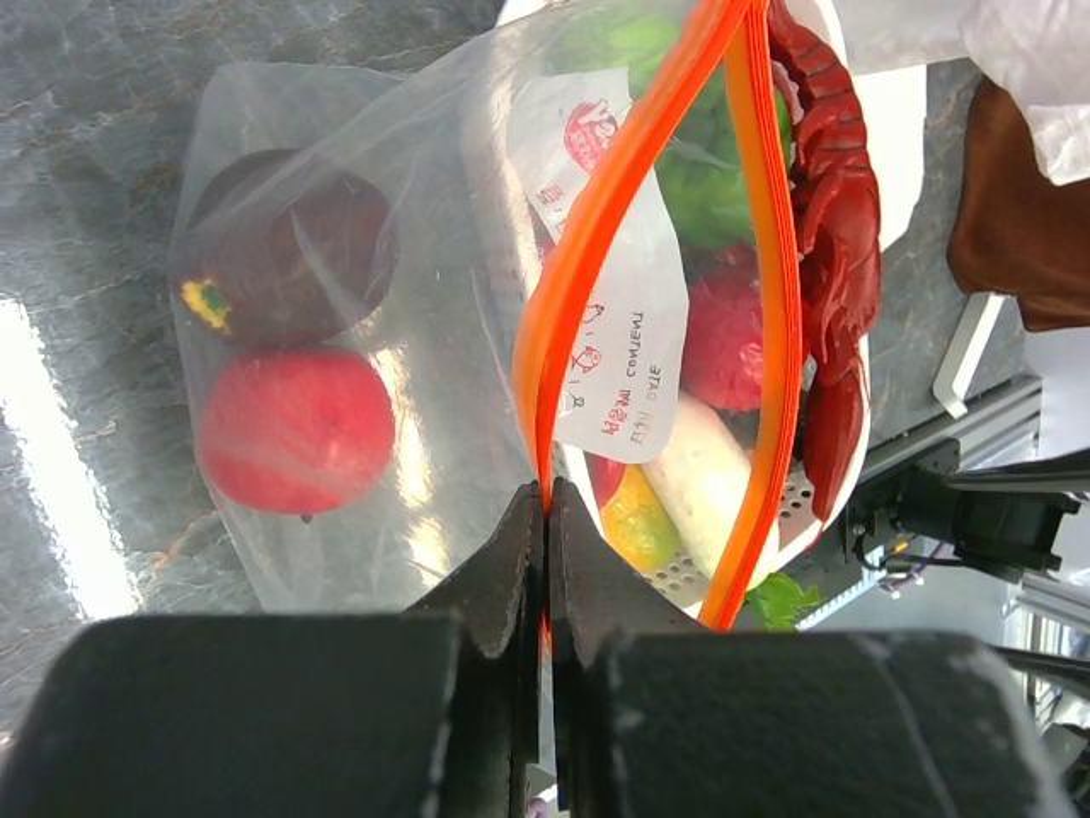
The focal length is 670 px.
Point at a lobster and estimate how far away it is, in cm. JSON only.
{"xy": [835, 186], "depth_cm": 33.4}
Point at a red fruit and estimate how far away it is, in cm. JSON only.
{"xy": [724, 348], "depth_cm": 34.1}
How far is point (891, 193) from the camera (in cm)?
53.5
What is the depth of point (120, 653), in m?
0.033
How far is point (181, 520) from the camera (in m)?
0.314
